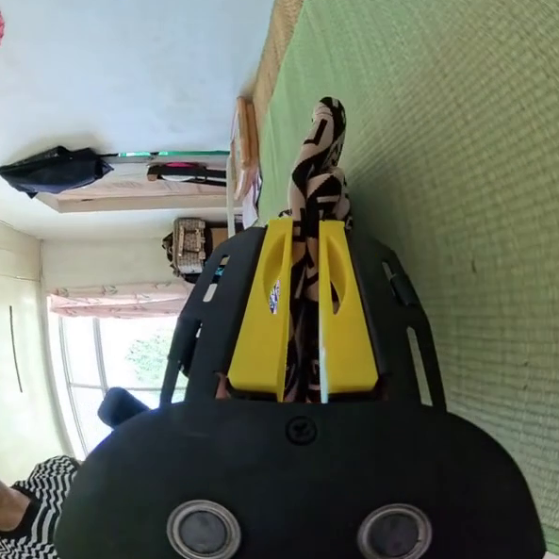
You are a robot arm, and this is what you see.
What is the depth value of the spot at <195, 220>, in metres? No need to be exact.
about 2.7 m

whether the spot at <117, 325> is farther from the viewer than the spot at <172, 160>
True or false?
true

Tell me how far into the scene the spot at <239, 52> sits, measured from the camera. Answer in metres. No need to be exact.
about 0.7 m

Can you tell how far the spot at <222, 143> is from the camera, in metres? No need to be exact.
about 1.4 m

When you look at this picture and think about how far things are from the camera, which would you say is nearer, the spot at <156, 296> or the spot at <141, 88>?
the spot at <141, 88>

